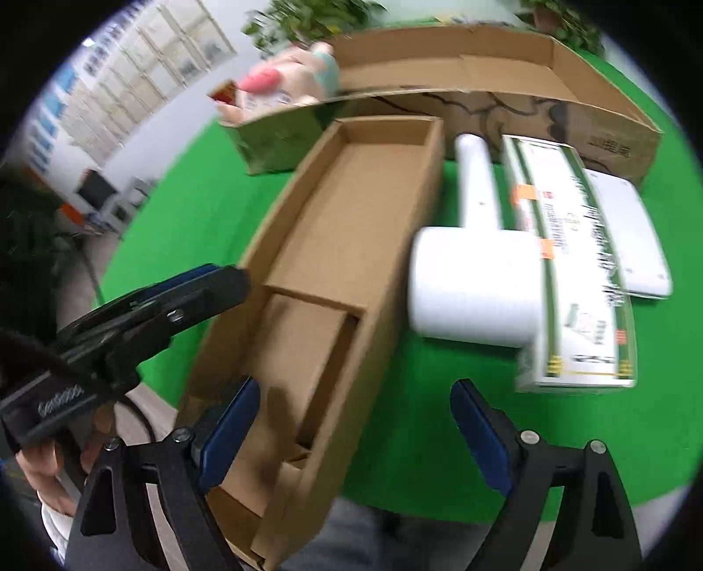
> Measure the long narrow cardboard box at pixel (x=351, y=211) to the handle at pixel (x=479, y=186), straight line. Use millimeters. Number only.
76
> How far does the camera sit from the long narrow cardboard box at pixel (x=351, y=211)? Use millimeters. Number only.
150
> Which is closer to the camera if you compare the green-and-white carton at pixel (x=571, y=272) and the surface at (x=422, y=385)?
green-and-white carton at pixel (x=571, y=272)
